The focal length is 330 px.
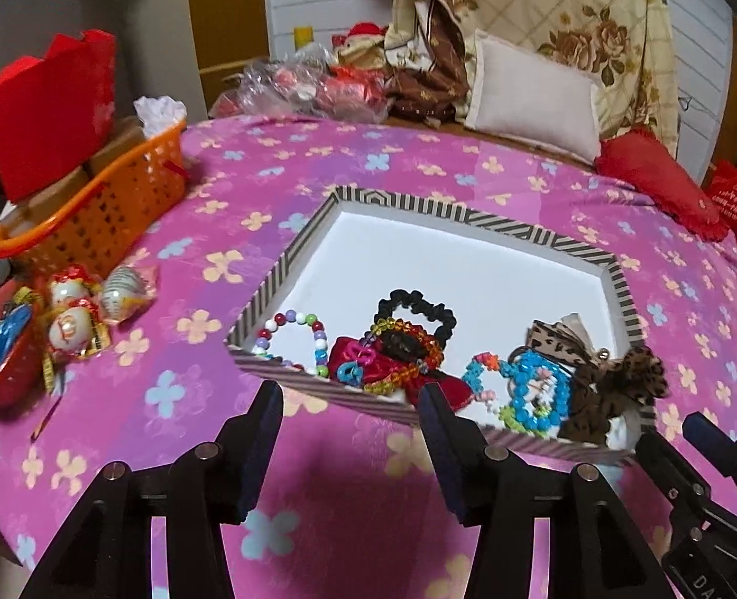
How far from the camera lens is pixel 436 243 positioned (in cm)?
33.4

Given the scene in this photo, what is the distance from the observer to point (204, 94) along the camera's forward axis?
40.12 inches

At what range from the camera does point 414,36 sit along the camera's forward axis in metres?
0.710

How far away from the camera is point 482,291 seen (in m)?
0.290

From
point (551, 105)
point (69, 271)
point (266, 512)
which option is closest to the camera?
point (266, 512)

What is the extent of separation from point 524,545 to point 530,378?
194 mm

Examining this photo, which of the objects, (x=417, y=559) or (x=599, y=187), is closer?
(x=417, y=559)

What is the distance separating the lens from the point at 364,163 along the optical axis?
0.472 meters

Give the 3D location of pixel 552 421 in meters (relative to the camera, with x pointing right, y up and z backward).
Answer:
(0.130, -0.084, -0.191)

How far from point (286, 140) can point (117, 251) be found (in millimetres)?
376

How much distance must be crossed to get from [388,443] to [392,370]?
50 mm

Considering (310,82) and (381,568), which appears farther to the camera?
(310,82)

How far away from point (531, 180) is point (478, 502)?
524 millimetres

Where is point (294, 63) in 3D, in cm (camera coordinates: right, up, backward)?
(-19.3, 65.8, -71.7)

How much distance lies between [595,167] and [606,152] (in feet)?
0.226

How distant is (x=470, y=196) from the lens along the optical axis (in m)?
0.417

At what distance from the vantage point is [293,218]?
371 mm

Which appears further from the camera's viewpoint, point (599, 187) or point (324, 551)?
point (599, 187)

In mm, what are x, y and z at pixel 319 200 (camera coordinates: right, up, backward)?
(-61, 127, -401)

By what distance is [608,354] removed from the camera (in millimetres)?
224

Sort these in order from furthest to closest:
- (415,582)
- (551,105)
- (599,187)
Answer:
(551,105)
(599,187)
(415,582)

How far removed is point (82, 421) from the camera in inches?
7.25

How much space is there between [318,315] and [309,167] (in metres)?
0.301
